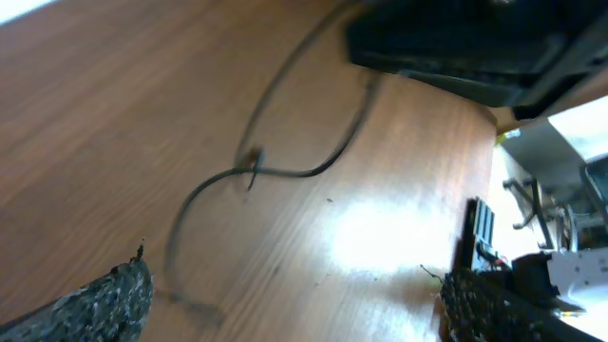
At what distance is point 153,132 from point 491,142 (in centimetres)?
82.3

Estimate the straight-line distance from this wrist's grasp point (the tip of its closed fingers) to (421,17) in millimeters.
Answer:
120

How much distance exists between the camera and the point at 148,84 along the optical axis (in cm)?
40.3

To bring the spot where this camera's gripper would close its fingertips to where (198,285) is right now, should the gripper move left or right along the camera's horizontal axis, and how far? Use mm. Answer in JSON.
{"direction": "left", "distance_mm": 121}

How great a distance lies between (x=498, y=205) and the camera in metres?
2.37

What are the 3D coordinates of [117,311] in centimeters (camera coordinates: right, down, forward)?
(-4.8, 3.5, 7.7)

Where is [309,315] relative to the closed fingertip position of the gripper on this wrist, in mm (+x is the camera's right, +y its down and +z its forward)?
(7, 156, 308)

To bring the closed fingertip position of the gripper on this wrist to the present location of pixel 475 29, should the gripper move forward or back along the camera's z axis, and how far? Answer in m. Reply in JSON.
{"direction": "forward", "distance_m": 0.020}

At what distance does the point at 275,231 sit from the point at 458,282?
0.34 m

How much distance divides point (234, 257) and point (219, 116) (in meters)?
0.20

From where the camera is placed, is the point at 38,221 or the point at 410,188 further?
the point at 410,188

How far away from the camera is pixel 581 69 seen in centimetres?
12.9

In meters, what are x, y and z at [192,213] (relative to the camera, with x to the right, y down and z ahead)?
(-0.137, 0.051, 0.374)

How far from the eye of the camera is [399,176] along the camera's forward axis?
0.59 metres

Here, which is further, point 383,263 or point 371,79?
point 371,79

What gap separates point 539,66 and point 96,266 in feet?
1.26

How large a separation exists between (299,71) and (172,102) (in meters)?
0.23

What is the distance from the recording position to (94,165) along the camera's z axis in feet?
1.11

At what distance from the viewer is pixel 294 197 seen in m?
0.46

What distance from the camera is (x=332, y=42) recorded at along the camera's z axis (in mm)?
628

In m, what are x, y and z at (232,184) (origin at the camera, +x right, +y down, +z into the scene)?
(-0.097, 0.018, 0.414)

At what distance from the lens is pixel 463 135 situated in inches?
30.09

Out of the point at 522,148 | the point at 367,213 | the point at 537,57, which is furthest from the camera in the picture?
the point at 522,148

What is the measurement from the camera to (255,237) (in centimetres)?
40.3

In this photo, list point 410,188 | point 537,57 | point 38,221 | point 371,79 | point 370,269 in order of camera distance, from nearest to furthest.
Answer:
point 537,57 < point 38,221 < point 370,269 < point 410,188 < point 371,79

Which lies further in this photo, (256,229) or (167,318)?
(256,229)

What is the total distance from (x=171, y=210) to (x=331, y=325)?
256mm
